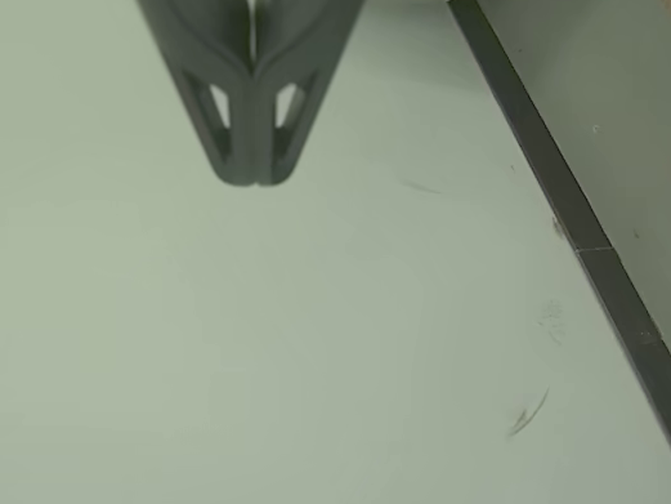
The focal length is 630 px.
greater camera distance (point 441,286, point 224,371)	point 441,286
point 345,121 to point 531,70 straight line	26 centimetres
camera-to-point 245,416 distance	51 centimetres
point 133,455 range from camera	47 centimetres
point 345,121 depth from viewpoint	71 centimetres
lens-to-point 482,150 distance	75 centimetres
